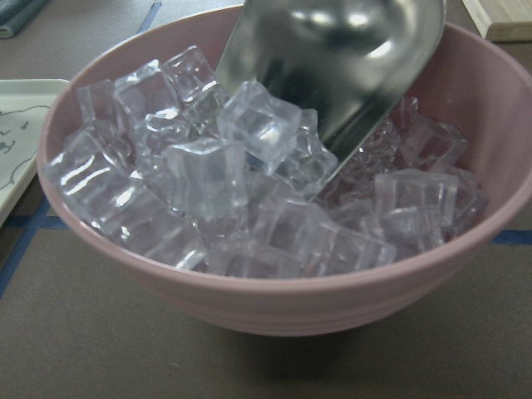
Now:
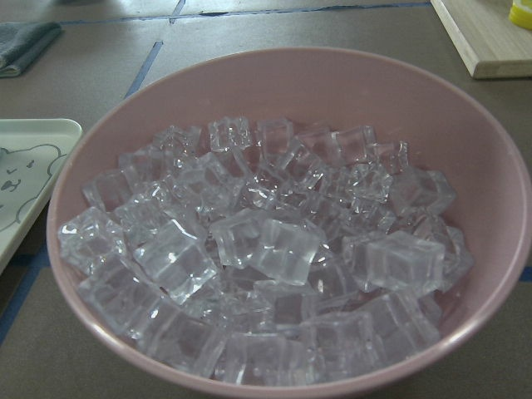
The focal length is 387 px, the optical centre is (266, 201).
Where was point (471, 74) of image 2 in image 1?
[483, 36]
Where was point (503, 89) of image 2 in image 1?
[516, 52]
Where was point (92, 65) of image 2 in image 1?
[88, 26]
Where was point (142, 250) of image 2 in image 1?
moved
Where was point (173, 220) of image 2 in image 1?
moved
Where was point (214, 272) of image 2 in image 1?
moved
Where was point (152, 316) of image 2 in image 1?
moved
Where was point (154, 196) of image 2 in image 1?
moved
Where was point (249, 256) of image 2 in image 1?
moved
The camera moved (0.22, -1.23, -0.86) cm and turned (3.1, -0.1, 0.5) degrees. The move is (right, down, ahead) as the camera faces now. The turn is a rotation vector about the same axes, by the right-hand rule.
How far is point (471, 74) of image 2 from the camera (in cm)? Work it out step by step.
Match in image 1: (483, 36)
Lens distortion: small
Without the rotation = (483, 36) rotated by (-3.1, 0.1, -0.5) degrees = (478, 58)
Disparity in y = 58 − 74 = -16 px
Pixels from centre = 58 − 201 = -143 px
Depth = (focal length × move down − pixels from centre × move ahead) ÷ disparity = (387 × (-1.23) − (-143) × (-0.86)) ÷ (-16) = (-476.01 − 122.98) ÷ (-16) = -598.99 ÷ (-16) = 37.4 cm
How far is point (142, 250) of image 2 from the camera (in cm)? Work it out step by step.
Match in image 1: it moved, so can't triangulate
Depth ≈ 16.1 cm
